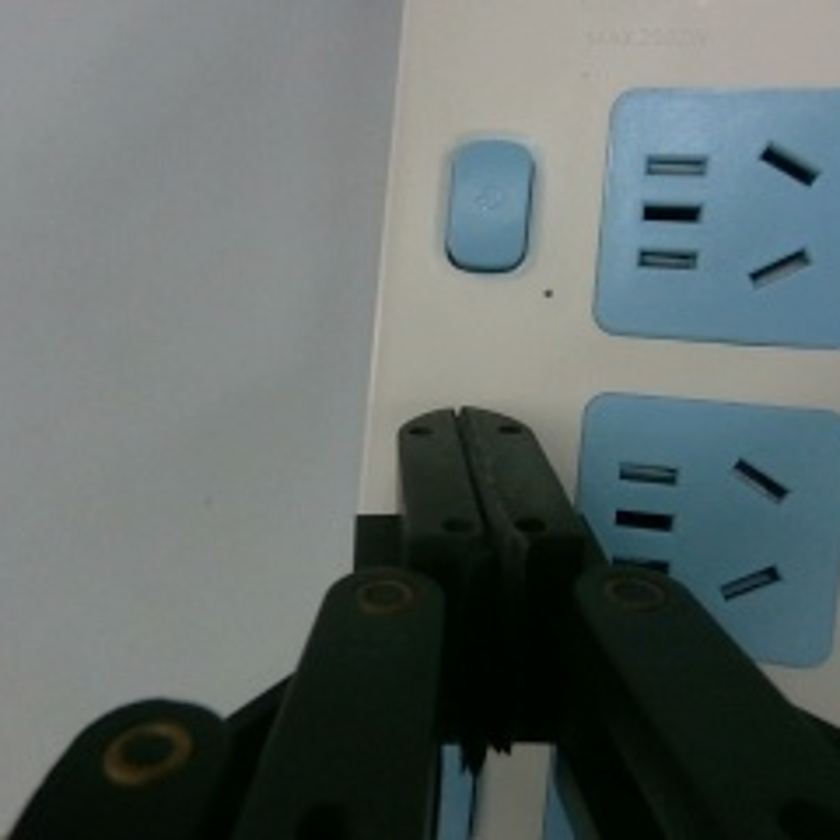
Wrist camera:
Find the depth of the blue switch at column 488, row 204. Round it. about 11 centimetres
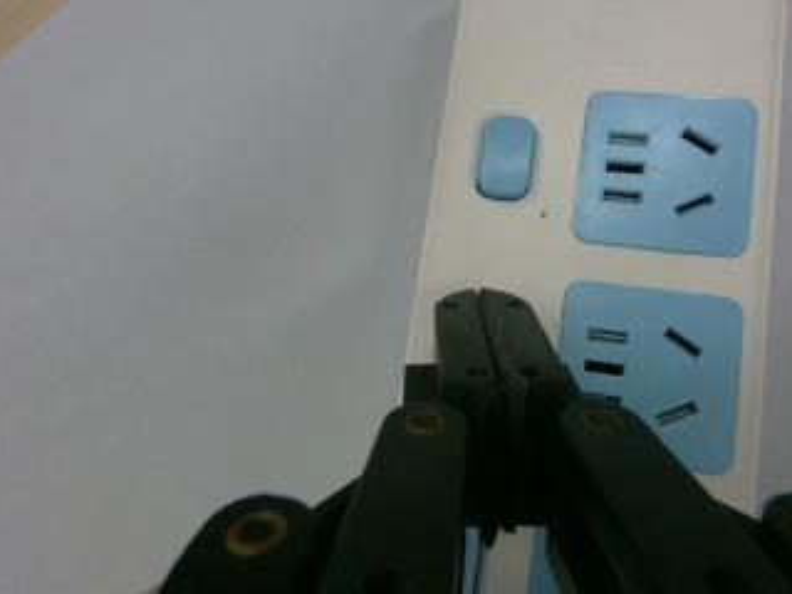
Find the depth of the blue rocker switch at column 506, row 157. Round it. about 12 centimetres
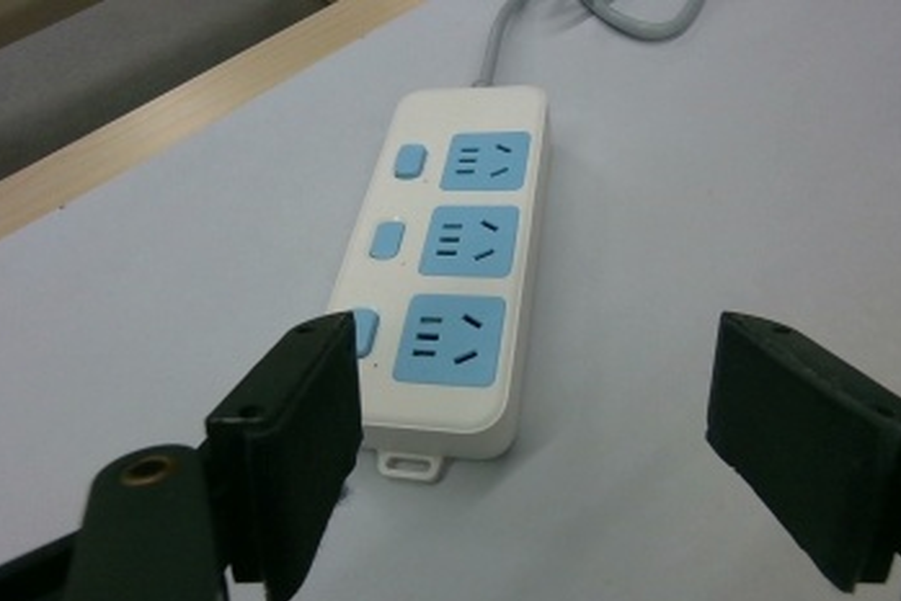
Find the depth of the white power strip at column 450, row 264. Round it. about 21 centimetres
